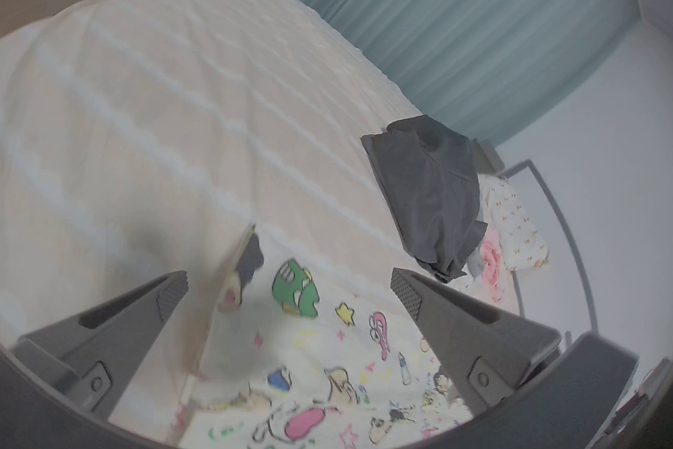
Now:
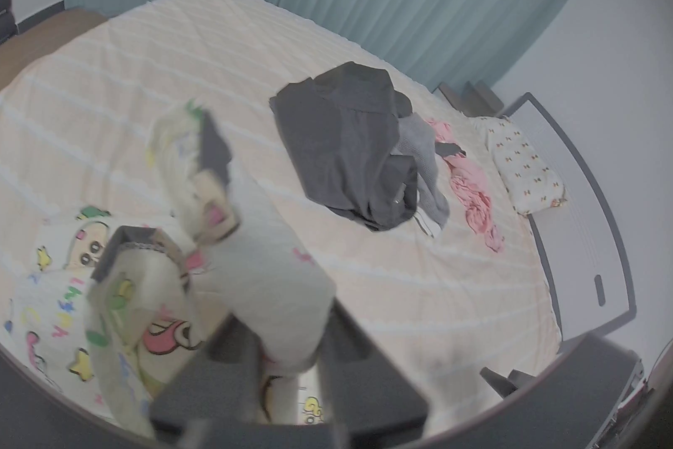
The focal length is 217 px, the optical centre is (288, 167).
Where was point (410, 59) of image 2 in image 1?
[433, 108]
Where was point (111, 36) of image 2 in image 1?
[192, 6]
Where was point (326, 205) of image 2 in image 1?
[415, 256]
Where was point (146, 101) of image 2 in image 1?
[257, 107]
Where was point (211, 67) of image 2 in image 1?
[307, 83]
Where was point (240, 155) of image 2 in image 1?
[357, 199]
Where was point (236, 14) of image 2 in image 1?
[307, 26]
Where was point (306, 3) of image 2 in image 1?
[353, 31]
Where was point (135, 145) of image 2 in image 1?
[259, 167]
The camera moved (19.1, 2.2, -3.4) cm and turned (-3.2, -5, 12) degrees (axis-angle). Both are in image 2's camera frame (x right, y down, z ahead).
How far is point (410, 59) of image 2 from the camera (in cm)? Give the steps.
In image 1: (433, 108)
Lens distortion: too large to triangulate
Depth by eye ~ 125.7 cm
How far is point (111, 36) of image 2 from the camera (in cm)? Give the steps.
In image 1: (192, 6)
Lens distortion: too large to triangulate
Depth by eye ~ 35.5 cm
